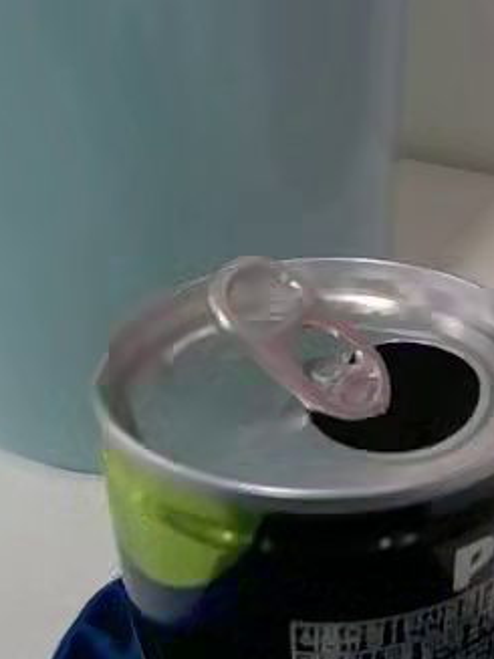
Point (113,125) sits 6 in from the camera.
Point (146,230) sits 7 in from the camera.
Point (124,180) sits 6 in from the camera.
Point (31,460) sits 9 in from the camera.
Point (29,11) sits 5 in from the camera.
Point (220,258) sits 7 in from the camera.
